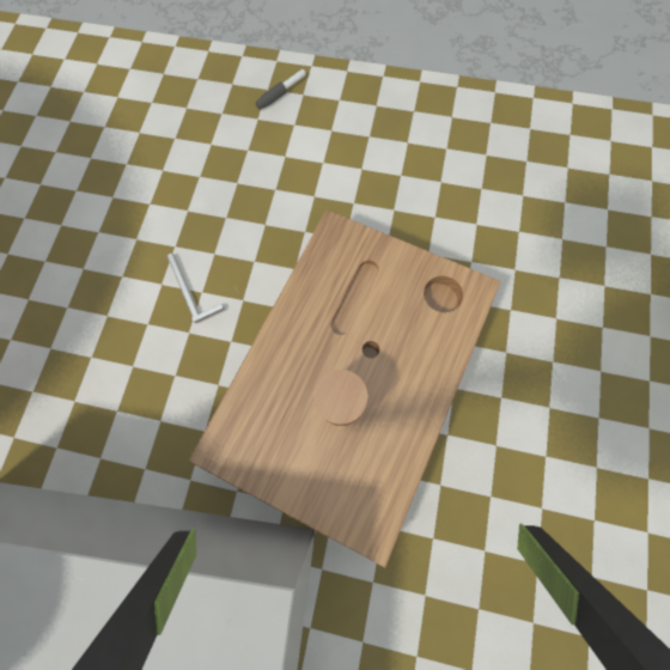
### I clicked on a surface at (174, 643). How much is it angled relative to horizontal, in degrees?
0

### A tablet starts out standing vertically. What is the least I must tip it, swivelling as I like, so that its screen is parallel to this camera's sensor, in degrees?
75

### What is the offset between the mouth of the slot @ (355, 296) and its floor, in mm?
4

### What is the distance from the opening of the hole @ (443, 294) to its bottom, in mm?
10

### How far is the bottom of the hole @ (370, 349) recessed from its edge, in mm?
14

